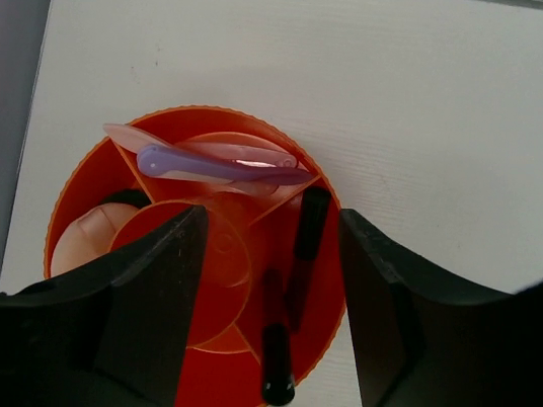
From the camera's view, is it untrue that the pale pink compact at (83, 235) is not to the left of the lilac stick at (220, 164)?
yes
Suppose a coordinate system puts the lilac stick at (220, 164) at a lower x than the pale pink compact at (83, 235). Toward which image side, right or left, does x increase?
left
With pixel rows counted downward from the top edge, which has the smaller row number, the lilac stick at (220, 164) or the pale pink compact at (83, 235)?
the lilac stick
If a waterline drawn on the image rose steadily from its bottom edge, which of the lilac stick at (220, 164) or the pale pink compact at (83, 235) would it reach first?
the pale pink compact
